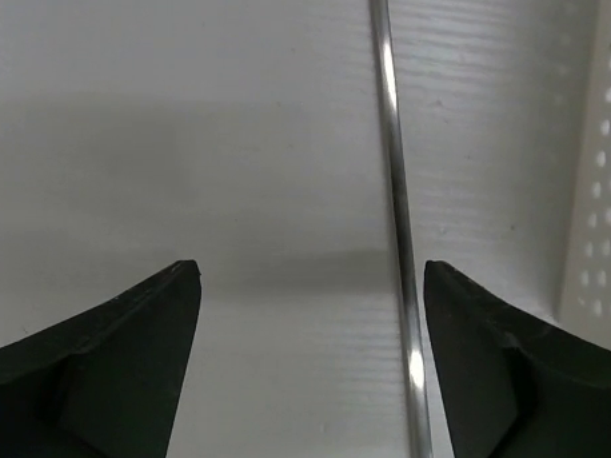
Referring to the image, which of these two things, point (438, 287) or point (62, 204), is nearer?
point (438, 287)

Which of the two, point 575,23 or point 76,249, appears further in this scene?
point 76,249

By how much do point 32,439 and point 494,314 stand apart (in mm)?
78

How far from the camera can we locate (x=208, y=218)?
169mm

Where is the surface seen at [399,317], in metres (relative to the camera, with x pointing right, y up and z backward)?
(0.032, -0.029, -0.174)

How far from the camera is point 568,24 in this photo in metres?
0.152

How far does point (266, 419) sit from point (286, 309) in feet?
0.137

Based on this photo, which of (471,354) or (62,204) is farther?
(62,204)

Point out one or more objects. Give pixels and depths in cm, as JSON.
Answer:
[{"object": "white table", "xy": [99, 48], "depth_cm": 15.8}]

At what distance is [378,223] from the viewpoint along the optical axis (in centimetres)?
16.7

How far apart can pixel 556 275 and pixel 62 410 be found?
151 mm

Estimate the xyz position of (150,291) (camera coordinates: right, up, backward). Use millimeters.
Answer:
(-34, -14, -118)

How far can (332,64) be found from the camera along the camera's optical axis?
0.157 m

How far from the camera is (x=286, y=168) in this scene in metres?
0.164

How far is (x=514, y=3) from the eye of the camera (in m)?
0.151

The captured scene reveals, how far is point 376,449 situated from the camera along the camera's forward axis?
0.186 m

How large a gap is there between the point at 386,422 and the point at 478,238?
0.072m

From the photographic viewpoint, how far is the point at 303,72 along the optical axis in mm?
158
